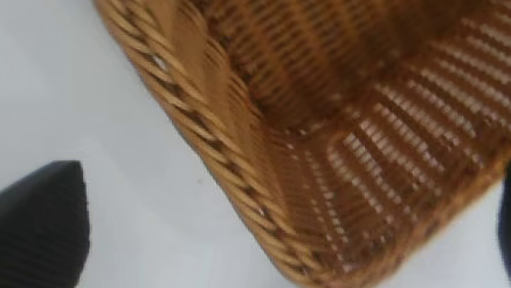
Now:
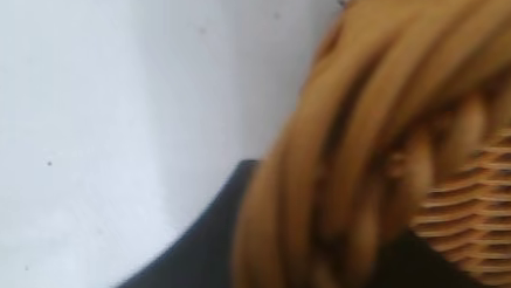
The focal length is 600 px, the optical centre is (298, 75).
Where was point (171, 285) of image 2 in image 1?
on the gripper
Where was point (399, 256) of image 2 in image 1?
on the gripper
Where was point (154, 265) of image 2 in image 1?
on the gripper
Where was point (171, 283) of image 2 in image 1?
on the gripper
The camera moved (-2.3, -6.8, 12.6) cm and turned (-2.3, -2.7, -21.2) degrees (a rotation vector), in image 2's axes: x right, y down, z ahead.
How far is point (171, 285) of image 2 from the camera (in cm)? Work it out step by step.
Same point in image 1: it moves with the camera, so can't triangulate
Depth by eye ≈ 7.2 cm
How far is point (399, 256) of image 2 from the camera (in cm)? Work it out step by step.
Same point in image 1: it moves with the camera, so can't triangulate
Depth by eye ≈ 8.1 cm
